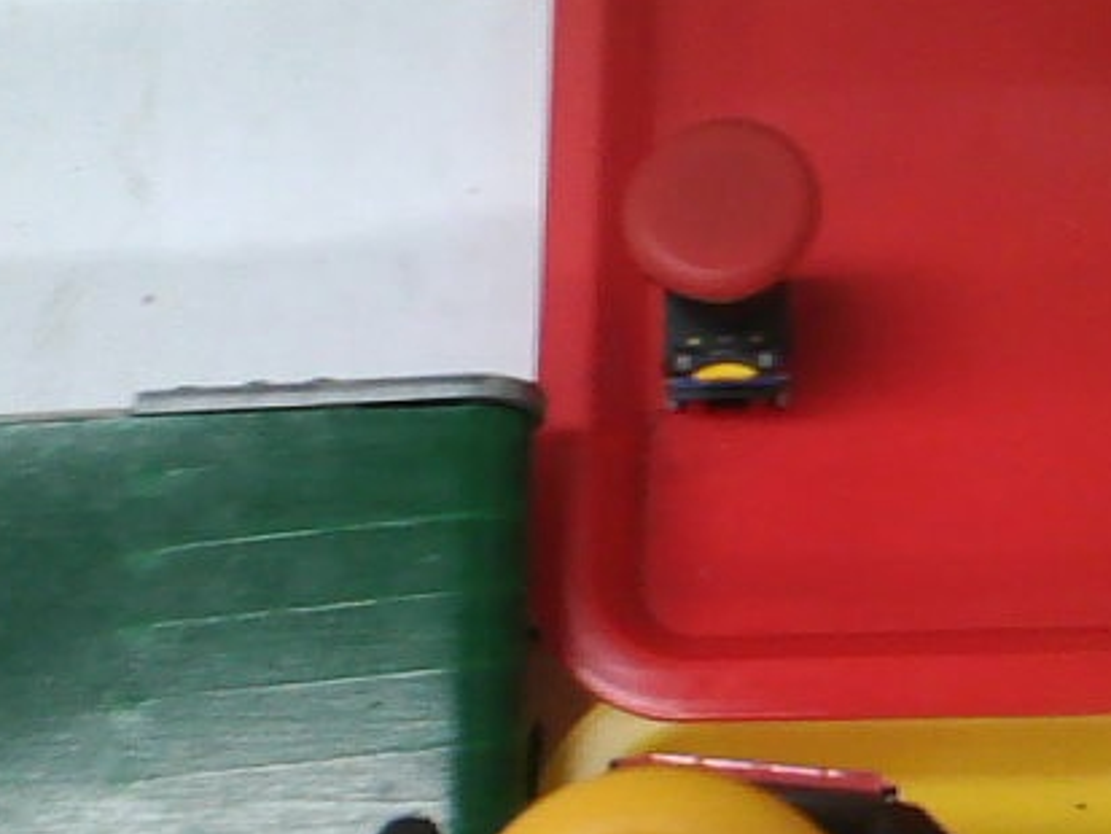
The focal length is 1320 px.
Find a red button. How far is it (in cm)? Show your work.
Pixel: (719, 221)
Edges: (625, 209), (816, 209)
Apparent span = 816 − 625 = 191 px
Actual span ≈ 3.8 cm
Depth = focal length × actual span ÷ apparent span = 1320 × 3.8 ÷ 191 = 26.3 cm
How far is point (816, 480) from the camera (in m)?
0.324
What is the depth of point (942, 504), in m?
0.320
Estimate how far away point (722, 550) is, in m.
0.319
